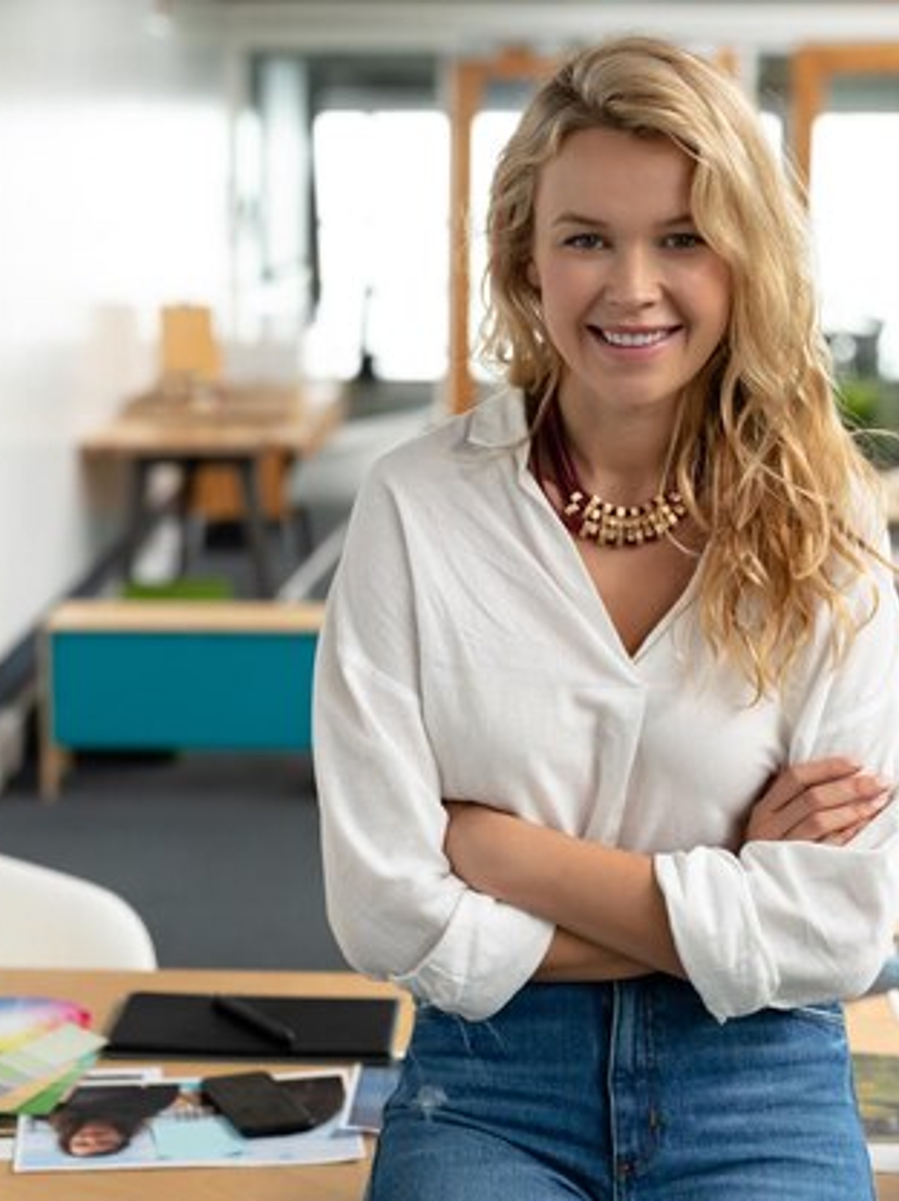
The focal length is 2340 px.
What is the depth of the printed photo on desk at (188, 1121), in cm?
237.1
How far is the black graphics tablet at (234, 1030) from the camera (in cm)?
262.7
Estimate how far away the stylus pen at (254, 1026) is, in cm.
263.1
